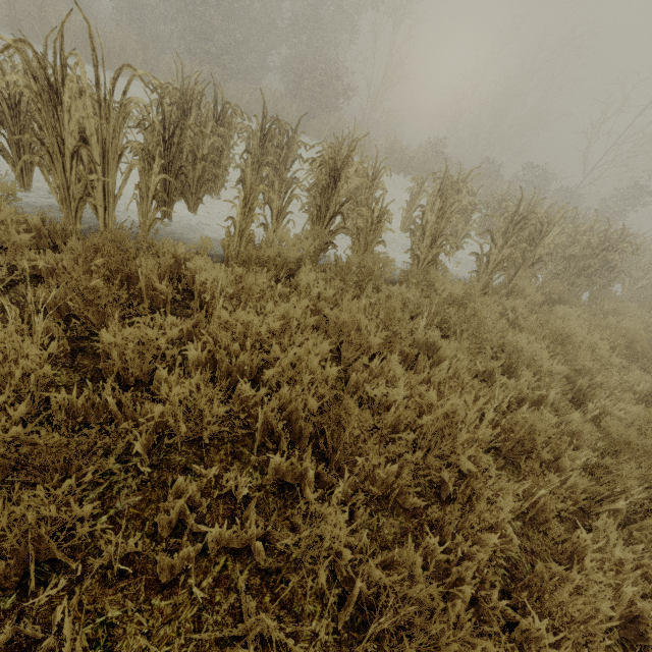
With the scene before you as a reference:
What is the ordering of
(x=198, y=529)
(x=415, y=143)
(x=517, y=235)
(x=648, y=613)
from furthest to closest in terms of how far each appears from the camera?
(x=415, y=143), (x=517, y=235), (x=648, y=613), (x=198, y=529)

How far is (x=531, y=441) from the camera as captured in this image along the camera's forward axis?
2918mm

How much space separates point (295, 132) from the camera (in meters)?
7.47

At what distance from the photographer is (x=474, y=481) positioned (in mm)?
2383

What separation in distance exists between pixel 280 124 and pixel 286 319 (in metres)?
4.63

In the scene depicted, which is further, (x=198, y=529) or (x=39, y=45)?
(x=39, y=45)

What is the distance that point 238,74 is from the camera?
22.3 meters

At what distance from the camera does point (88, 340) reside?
8.73 feet

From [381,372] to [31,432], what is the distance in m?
2.57

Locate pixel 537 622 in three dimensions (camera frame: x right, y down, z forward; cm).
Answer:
(112, 158, 173)

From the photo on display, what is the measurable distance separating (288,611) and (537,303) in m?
6.95

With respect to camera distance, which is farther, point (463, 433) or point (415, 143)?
point (415, 143)

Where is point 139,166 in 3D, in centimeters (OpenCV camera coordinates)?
(-209, -178, 364)

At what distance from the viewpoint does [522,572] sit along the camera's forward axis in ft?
7.36

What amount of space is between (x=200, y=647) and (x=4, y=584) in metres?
0.88

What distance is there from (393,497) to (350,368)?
1.28 metres

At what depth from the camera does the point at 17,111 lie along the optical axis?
3.96 meters

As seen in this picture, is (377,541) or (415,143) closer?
(377,541)

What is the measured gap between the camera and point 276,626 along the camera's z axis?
1.44 metres

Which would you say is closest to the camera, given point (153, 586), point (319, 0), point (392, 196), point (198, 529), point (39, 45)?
point (153, 586)

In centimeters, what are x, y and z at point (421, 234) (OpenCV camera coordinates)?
(213, -204, 730)

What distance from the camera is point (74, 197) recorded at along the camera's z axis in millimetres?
3590
